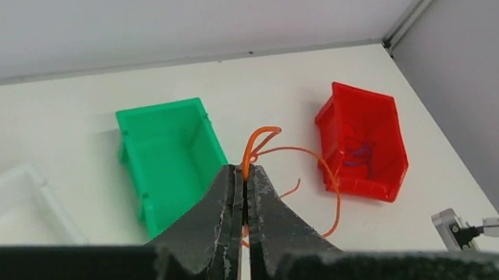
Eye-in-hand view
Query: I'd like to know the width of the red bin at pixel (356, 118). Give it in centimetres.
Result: In reality, the red bin at pixel (356, 118) is 13.4 centimeters wide.
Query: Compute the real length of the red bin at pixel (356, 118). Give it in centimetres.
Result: Tip to tip, the red bin at pixel (356, 118) measures about 19.0 centimeters.
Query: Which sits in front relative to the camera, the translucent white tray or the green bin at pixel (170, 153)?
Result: Of the green bin at pixel (170, 153) and the translucent white tray, the one nearer the lens is the translucent white tray.
